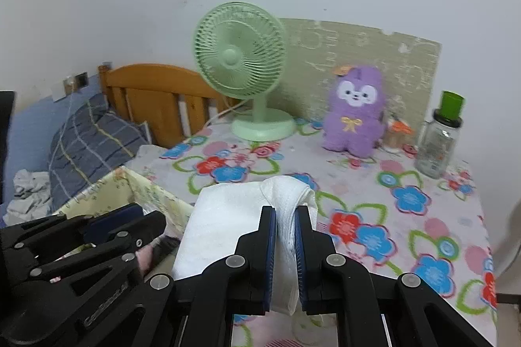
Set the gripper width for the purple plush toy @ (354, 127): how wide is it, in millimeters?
127 mm
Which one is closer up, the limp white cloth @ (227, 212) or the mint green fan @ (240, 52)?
the limp white cloth
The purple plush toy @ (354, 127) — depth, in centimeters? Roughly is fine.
51 cm
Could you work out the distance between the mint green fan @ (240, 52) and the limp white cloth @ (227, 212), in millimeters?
379 mm
